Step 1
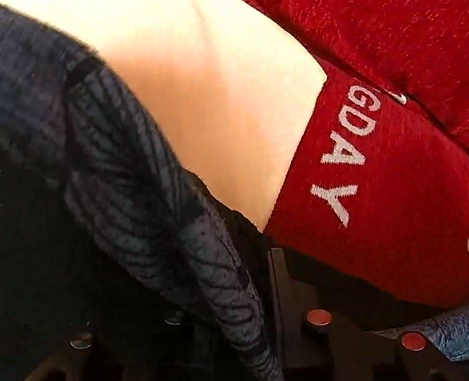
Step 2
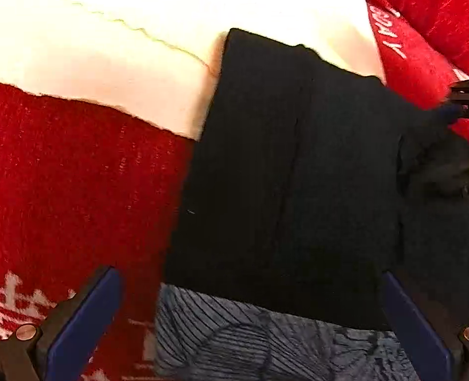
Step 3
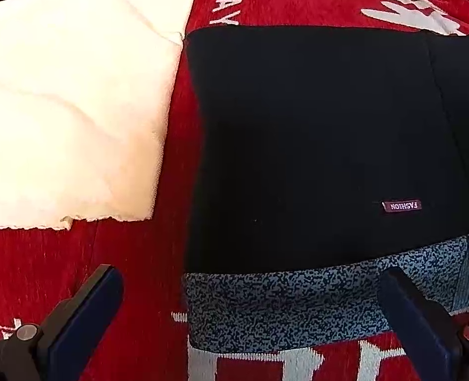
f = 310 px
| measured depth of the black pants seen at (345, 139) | 15 cm |
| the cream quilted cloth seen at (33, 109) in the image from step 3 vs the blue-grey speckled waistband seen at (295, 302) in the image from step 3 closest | the blue-grey speckled waistband |
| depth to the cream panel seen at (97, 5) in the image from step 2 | 13 cm |
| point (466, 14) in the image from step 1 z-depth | 15 cm |
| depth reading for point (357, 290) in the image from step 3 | 12 cm |
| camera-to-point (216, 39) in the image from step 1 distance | 20 cm |
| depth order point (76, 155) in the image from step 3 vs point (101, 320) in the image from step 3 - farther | point (76, 155) in the image from step 3 |
